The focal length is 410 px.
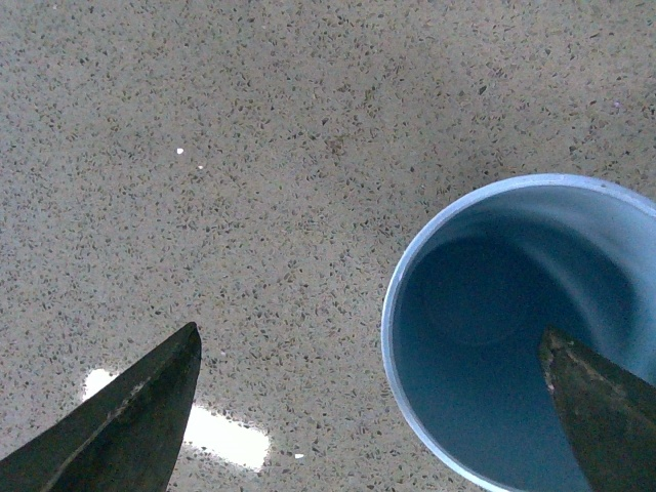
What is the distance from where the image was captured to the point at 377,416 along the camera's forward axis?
0.657 feet

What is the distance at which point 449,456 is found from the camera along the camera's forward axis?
0.311 feet

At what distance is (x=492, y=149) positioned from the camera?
19.8 cm

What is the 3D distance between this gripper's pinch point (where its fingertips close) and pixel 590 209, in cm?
6.8

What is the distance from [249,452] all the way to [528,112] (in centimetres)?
22.1

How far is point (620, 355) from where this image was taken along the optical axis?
0.123 m

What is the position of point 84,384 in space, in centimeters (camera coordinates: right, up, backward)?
(-13.7, -7.5, -22.9)

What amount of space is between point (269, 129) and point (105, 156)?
0.326ft

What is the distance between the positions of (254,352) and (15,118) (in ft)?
0.673

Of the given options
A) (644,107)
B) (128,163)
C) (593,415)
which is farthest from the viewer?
(128,163)

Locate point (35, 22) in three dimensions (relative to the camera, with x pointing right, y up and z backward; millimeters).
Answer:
(-179, 141, -249)

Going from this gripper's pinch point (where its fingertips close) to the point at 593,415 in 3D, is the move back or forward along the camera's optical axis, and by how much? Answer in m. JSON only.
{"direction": "back", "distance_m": 0.021}

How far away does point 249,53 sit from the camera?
0.222 metres

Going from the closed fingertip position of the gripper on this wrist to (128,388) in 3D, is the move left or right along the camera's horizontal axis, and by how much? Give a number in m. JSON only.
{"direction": "left", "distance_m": 0.045}

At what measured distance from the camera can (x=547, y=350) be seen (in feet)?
0.318

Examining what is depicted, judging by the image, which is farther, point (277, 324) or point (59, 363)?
point (59, 363)

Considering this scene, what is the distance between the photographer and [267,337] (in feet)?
0.697

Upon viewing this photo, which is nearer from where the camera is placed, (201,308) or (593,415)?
(593,415)

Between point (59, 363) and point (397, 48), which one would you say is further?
point (59, 363)

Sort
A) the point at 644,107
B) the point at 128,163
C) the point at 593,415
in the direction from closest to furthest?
the point at 593,415 < the point at 644,107 < the point at 128,163

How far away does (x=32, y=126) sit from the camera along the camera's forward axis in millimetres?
245

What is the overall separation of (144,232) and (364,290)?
0.127 metres

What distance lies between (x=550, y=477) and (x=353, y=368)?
0.113 metres

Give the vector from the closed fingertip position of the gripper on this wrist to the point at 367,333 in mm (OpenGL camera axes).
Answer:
(11, -19, -102)

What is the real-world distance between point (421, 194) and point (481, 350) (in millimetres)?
80

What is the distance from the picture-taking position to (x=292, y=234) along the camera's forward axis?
0.212m

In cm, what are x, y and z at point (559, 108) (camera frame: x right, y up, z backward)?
(11.1, 6.9, -19.4)
